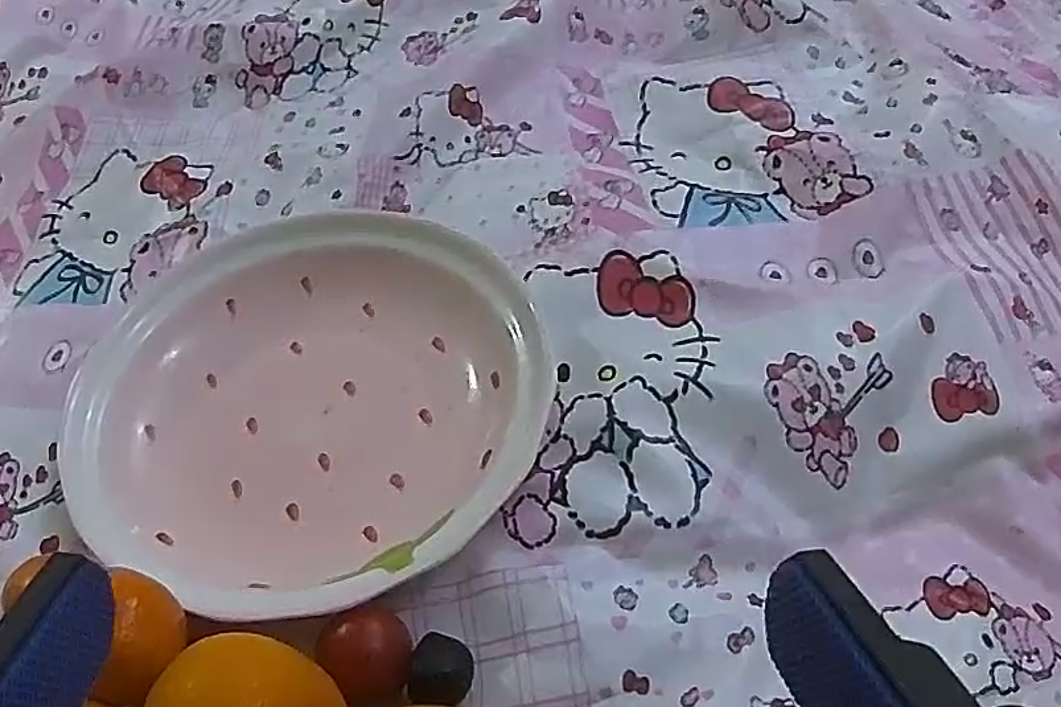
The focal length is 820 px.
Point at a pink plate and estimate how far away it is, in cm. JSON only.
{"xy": [321, 403], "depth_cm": 33.4}
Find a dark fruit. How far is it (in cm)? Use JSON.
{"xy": [439, 678], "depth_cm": 22.9}
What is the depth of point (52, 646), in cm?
9.1
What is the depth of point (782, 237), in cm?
34.3
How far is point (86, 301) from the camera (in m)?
0.376
